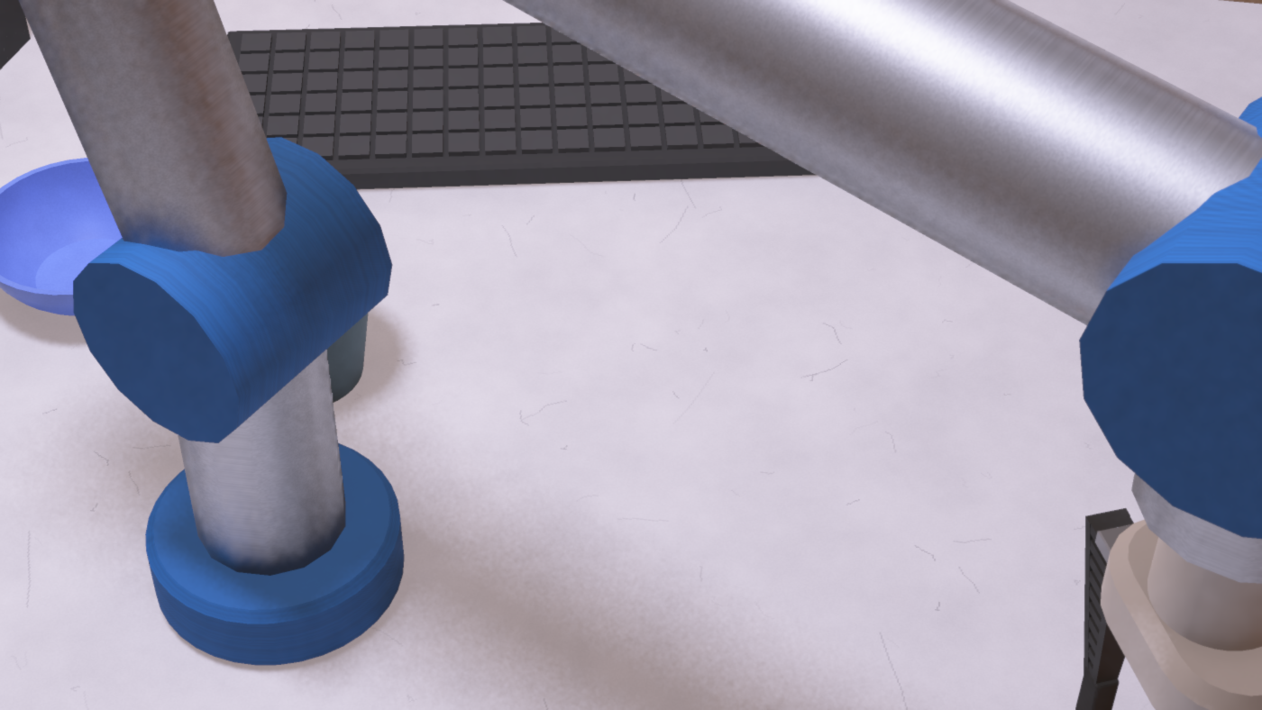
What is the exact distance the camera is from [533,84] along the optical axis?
113.5 cm

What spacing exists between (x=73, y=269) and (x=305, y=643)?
0.921 feet

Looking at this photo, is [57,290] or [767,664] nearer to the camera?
[767,664]

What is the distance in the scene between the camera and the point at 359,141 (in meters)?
1.10

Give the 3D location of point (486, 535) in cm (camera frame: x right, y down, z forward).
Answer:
(-6.4, 7.9, 92.4)

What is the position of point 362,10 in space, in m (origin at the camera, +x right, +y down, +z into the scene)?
(-0.155, -0.199, 1.213)

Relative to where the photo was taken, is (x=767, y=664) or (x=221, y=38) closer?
(x=221, y=38)

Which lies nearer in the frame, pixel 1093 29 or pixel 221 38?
pixel 221 38

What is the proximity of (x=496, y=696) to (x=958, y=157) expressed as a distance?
1.372 ft

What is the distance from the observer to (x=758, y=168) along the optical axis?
3.607ft

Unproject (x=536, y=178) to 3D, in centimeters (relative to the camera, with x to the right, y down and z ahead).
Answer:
(-4.9, -9.2, 109.5)

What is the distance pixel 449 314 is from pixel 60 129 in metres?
0.26

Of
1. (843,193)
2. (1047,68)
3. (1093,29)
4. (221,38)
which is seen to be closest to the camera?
(1047,68)

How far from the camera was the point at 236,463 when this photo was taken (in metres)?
0.81

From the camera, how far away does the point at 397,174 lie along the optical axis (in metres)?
1.09

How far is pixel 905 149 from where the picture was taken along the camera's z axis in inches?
20.44

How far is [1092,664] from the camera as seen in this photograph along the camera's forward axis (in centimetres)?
68.0

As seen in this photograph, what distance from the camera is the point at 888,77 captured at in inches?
20.36

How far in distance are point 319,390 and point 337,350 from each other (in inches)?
5.52

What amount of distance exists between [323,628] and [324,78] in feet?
1.26

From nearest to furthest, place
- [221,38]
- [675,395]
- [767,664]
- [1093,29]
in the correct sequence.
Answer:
[221,38] < [767,664] < [675,395] < [1093,29]

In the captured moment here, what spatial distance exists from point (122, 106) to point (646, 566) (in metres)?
0.32

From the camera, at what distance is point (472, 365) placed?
100.1cm
